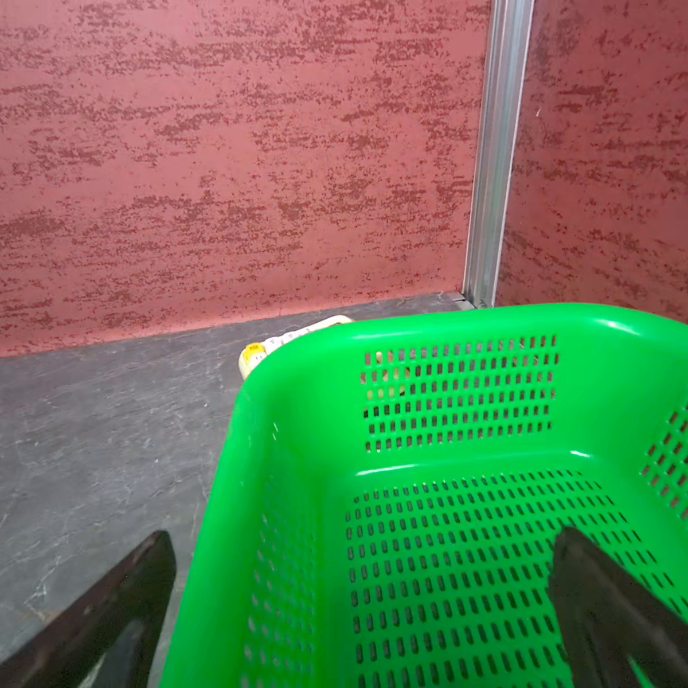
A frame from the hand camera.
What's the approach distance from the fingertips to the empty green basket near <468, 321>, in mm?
150 mm.
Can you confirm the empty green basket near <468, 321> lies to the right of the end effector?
Yes.
